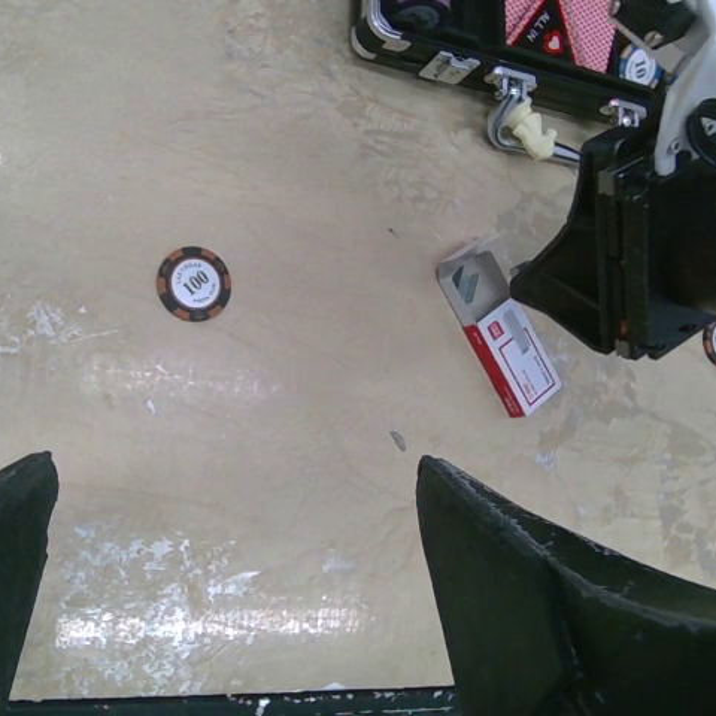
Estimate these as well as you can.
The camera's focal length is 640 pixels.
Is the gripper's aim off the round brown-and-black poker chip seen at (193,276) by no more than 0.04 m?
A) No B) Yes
A

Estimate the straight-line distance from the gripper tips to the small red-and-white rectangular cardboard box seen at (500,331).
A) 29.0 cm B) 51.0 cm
A

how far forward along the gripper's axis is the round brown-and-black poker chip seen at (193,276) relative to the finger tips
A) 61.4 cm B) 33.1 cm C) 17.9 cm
C

